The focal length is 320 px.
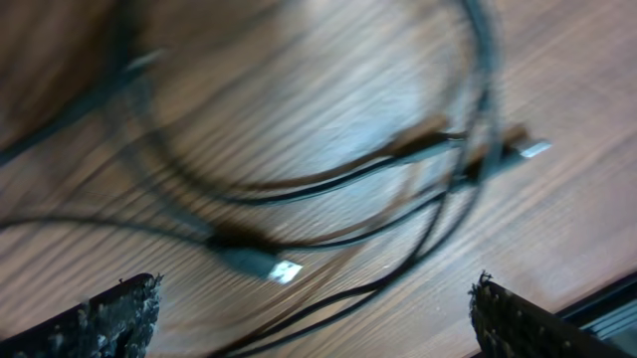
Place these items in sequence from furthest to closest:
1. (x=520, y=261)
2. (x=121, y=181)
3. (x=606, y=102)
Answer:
(x=520, y=261)
(x=606, y=102)
(x=121, y=181)

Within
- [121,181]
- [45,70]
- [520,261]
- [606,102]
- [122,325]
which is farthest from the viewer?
[520,261]

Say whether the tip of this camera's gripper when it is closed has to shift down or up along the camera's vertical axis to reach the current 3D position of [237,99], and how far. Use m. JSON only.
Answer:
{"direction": "up", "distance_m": 0.064}

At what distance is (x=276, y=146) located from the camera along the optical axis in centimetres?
14.0

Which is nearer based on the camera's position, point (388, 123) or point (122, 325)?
point (122, 325)

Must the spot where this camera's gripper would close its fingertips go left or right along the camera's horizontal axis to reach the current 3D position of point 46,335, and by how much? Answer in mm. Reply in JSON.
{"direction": "left", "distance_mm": 50}

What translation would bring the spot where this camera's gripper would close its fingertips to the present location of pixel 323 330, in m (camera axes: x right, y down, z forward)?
(0.004, 0.078, 0.143)

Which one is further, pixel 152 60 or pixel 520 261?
pixel 520 261

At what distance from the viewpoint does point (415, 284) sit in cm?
22.8

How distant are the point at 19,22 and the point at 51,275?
117mm

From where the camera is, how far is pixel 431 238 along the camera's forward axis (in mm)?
200

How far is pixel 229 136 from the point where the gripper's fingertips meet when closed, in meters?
0.073

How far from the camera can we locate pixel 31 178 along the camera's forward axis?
125 millimetres

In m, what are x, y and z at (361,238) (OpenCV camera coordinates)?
(0.024, 0.033, 0.186)

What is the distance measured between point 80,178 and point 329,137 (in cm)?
10.3

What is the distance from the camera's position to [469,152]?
166 millimetres

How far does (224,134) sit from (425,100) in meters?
0.087

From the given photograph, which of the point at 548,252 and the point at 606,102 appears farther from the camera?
the point at 548,252

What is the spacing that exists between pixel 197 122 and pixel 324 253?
10.2 cm

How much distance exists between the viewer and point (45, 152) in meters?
0.120

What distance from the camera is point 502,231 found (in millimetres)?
212

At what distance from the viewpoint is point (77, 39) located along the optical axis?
102mm

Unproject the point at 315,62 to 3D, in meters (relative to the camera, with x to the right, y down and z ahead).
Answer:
(-0.002, -0.044, 0.122)

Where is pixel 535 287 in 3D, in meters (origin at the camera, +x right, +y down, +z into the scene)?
(0.183, 0.091, 0.270)

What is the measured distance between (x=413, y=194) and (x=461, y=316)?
0.162 metres

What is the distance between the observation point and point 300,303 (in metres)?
0.211

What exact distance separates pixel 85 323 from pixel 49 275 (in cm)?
12.1
